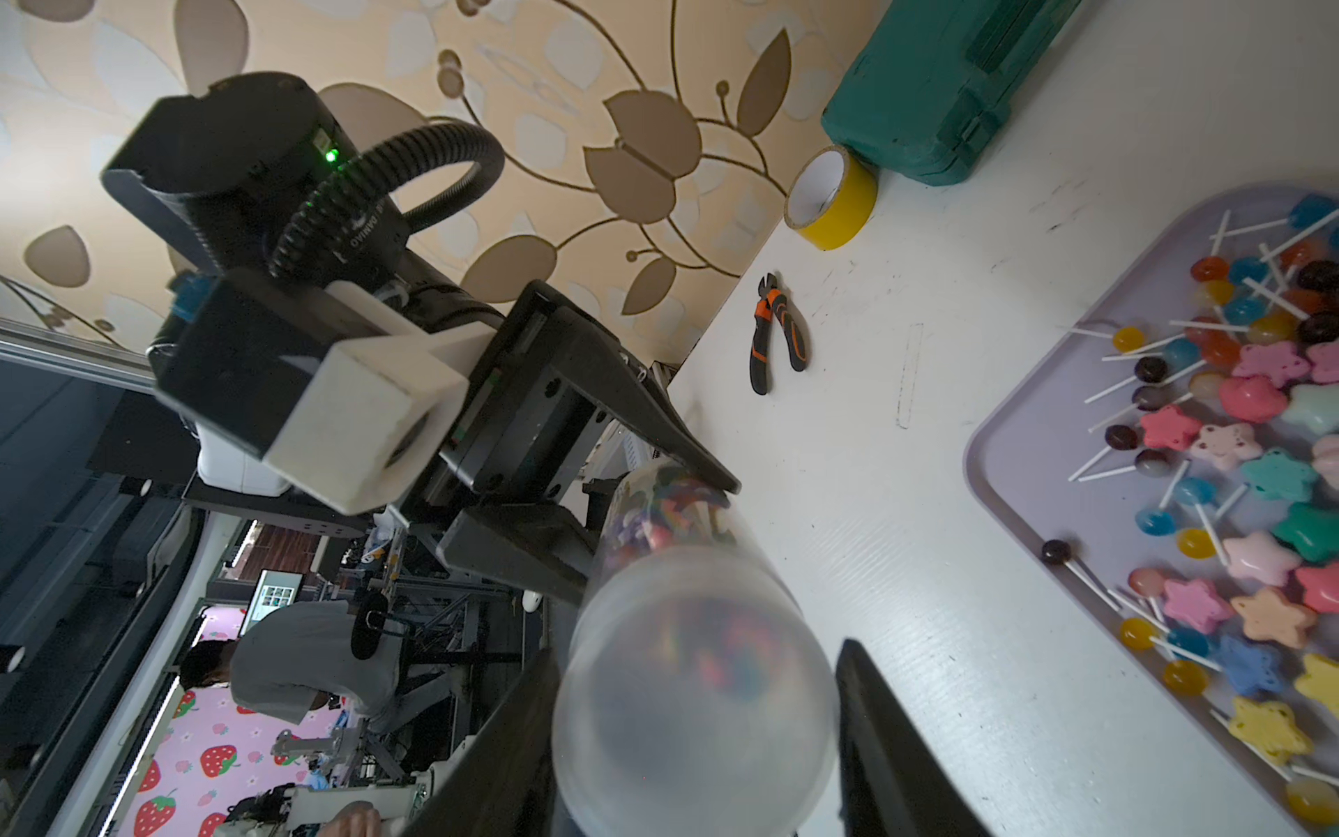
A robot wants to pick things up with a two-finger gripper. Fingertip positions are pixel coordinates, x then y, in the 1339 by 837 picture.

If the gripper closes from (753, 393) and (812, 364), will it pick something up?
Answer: No

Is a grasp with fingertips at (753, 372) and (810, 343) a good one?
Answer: Yes

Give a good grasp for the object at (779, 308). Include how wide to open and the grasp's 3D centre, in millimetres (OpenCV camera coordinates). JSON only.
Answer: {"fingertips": [[773, 336], [782, 271]], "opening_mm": 77, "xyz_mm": [115, -116, 553]}

